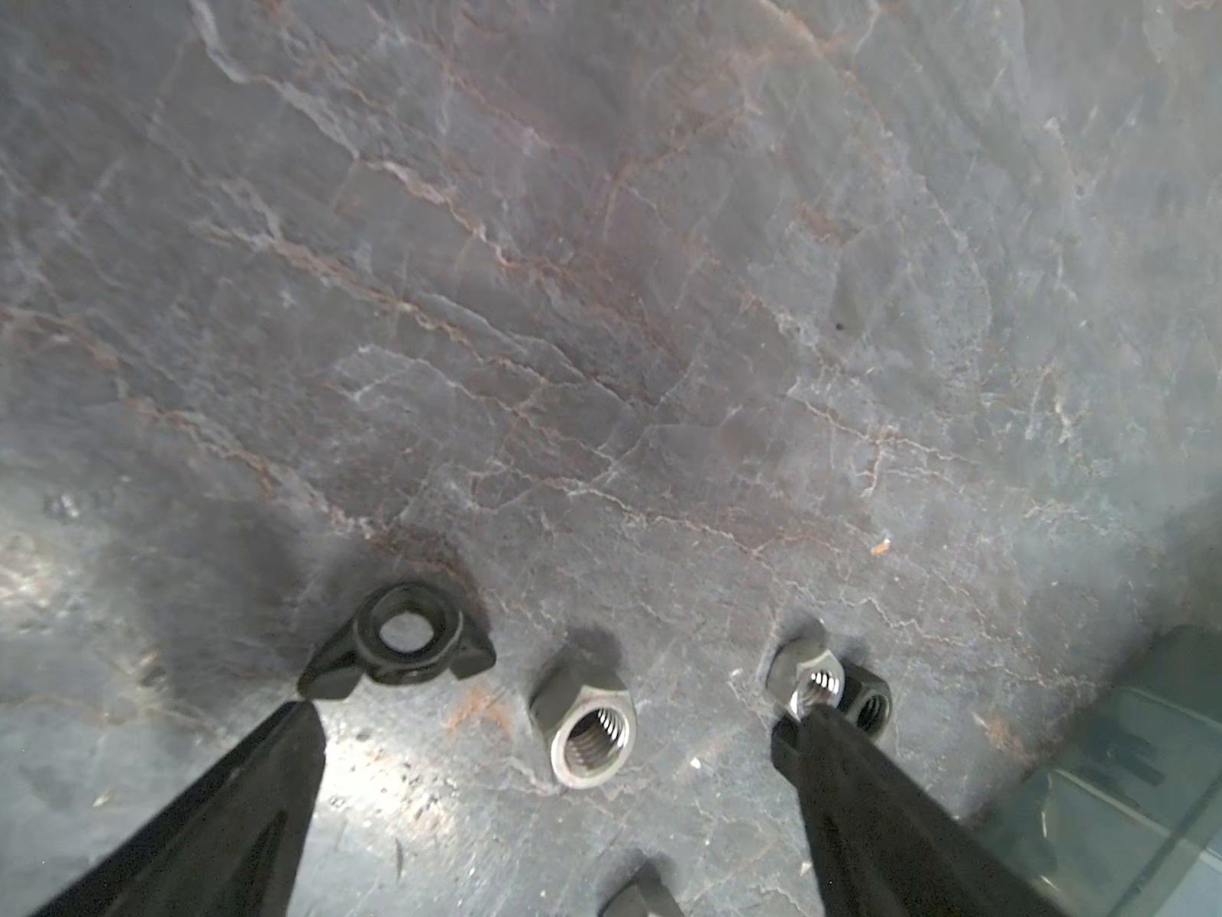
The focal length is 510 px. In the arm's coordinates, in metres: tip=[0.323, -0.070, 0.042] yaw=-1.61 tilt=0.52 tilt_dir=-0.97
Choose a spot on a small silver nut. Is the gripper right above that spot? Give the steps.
Small silver nut: pixel (582, 708)
Going straight down, the gripper lands at: (499, 650)
Error right in the picture ≈ 0.015 m
Error up in the picture ≈ -0.010 m
Picture right, in the arm's axes = (cos(yaw), sin(yaw)) = (cos(-1.61), sin(-1.61)) = (-0.039, -0.999)
Picture up, in the arm's axes = (-sin(yaw), cos(yaw)) = (0.999, -0.039)
Move = error right × picture right + error up × picture up = 0.015 × (-0.039, -0.999) + (-0.010) × (0.999, -0.039) = (-0.011, -0.015) m
New position = tip + move = (0.323, -0.070) + (-0.011, -0.015) = (0.312, -0.085) m
Length of the move = √((-0.011)² + (-0.015)²) = 0.019 m
Lined up (within 0.02 m)? 0.019 < 0.02, so yes
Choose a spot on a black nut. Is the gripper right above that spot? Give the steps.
Black nut: pixel (868, 692)
Going straight down, the gripper lands at: (499, 650)
Error right in the picture ≈ 0.117 m
Error up in the picture ≈ -0.034 m
Picture right, in the arm's axes = (cos(yaw), sin(yaw)) = (cos(-1.61), sin(-1.61)) = (-0.039, -0.999)
Picture up, in the arm's axes = (-sin(yaw), cos(yaw)) = (0.999, -0.039)
Move = error right × picture right + error up × picture up = 0.117 × (-0.039, -0.999) + (-0.034) × (0.999, -0.039) = (-0.039, -0.116) m
New position = tip + move = (0.323, -0.070) + (-0.039, -0.116) = (0.284, -0.186) m
Length of the move = √((-0.039)² + (-0.116)²) = 0.122 m
Lined up (within 0.02 m)? 0.122 ≥ 0.02, so no
